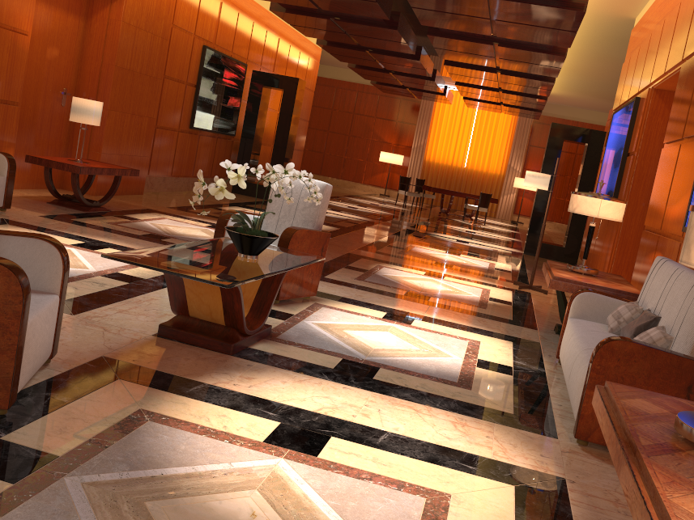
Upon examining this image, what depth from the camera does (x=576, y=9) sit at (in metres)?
7.91

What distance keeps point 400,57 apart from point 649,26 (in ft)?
18.7

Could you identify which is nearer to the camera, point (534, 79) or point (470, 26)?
point (470, 26)

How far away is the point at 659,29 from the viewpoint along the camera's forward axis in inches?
328

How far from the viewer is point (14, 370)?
8.98 ft

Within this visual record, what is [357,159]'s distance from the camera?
2568cm

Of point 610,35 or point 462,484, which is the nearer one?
point 462,484

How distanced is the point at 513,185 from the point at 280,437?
21690 millimetres

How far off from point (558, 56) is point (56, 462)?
999 centimetres

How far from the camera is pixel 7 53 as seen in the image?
7.85 meters

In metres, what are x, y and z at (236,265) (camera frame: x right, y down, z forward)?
(-0.62, 0.03, 4.06)

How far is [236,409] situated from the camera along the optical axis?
329 centimetres

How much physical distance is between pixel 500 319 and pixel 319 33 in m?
8.23

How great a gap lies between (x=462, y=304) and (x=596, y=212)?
1700mm

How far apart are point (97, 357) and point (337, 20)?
8.99m

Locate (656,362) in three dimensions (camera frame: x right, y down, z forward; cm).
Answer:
(151, 50, 349)

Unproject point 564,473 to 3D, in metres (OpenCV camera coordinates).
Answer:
(0.98, 0.96, 3.26)

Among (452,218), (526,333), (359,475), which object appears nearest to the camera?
(359,475)

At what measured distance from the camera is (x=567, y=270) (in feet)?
19.9

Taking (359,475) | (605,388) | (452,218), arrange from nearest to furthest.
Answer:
(605,388) < (359,475) < (452,218)

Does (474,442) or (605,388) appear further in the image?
(474,442)

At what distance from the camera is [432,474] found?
9.81 ft

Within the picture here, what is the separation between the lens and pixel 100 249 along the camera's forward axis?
631 cm
